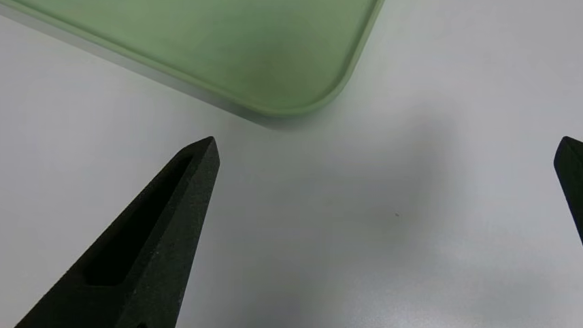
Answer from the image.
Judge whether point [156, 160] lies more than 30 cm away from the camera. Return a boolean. False
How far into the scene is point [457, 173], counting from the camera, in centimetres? I'd say 21.2 cm.
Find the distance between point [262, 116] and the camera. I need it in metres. 0.225 m or so.
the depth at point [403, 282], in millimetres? 205 mm.
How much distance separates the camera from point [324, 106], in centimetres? 22.4 cm from the camera.
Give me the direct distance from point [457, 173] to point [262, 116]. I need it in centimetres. Looks like 10.2 cm.
